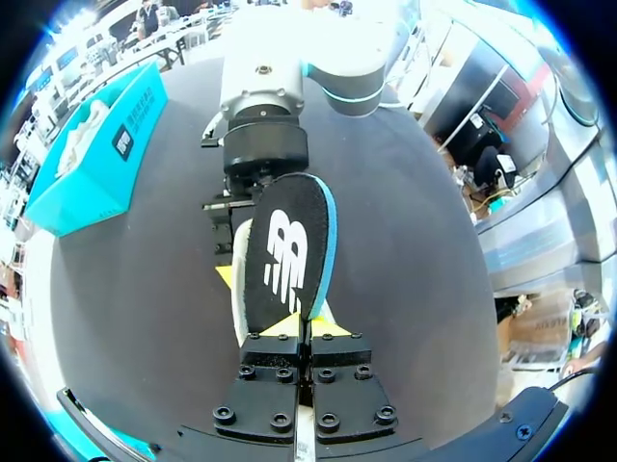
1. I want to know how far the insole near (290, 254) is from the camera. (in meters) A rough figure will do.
~0.11 meters
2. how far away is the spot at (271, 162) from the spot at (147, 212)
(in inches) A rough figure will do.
~10 inches
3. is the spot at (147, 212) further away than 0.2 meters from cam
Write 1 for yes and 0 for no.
1
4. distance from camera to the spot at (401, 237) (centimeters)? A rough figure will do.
~29 centimeters
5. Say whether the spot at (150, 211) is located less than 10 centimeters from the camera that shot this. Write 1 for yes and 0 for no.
0
